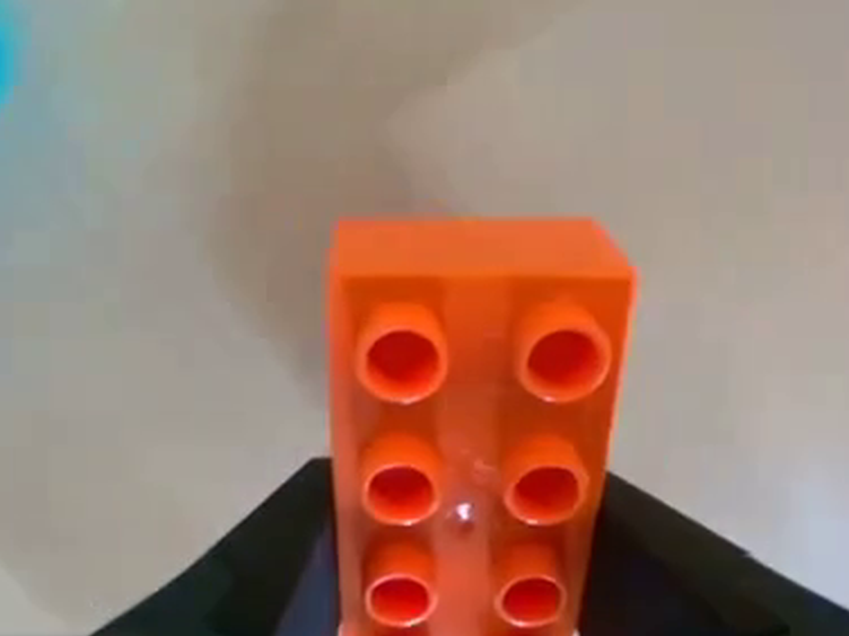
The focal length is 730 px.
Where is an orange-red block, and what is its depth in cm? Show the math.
Pixel: (470, 461)
Edges: (333, 464), (608, 464)
Span in the image = 608 - 333 = 275 px
Physical span ≈ 3.1 cm
Depth = focal length × physical span / span in the image = 730 × 3.1 / 275 = 8.2 cm
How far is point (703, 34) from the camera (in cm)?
15.7
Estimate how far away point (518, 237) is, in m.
0.084
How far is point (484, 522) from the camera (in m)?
0.086
